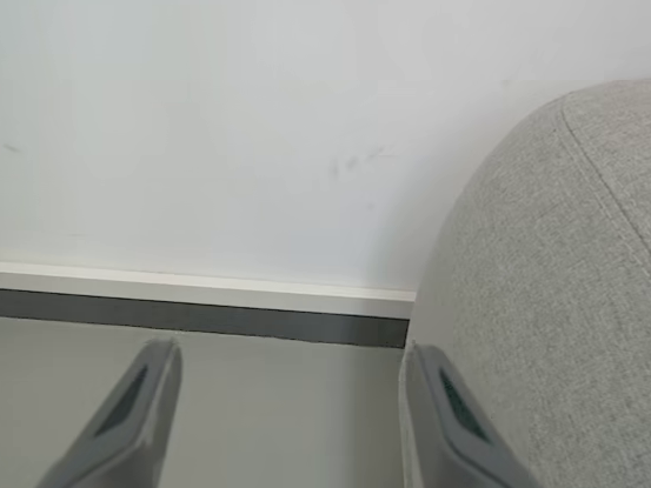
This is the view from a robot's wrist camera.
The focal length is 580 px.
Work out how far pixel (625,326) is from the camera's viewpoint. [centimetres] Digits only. 17.4
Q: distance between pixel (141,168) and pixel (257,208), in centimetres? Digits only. 10.1
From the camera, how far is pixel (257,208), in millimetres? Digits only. 505
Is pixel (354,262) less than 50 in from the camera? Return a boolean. true
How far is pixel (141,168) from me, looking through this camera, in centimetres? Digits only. 48.4
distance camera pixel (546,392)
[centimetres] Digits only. 18.5
